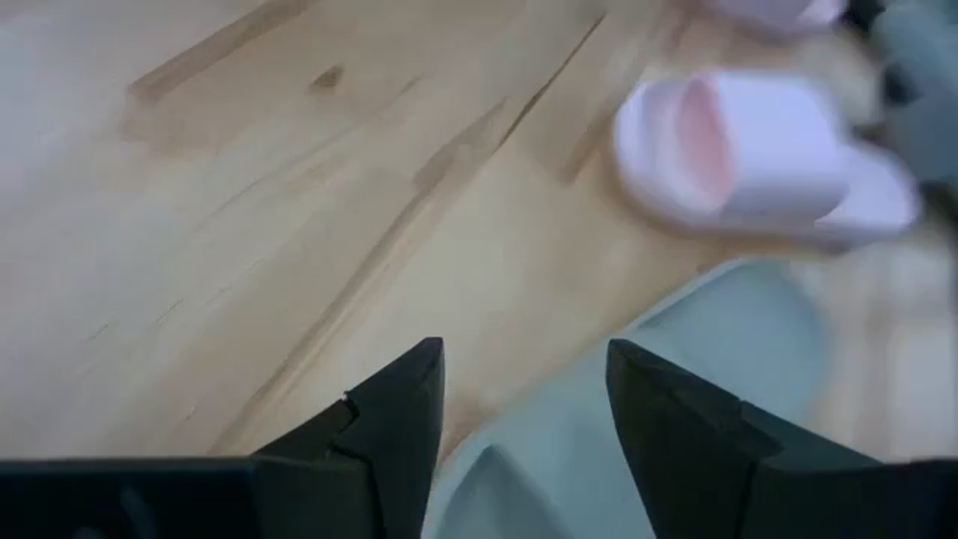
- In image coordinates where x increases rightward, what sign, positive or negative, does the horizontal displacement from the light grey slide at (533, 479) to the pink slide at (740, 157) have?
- Positive.
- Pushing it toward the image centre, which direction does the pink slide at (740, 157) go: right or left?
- Left.
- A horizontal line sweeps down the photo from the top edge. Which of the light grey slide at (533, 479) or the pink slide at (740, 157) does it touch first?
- The pink slide.
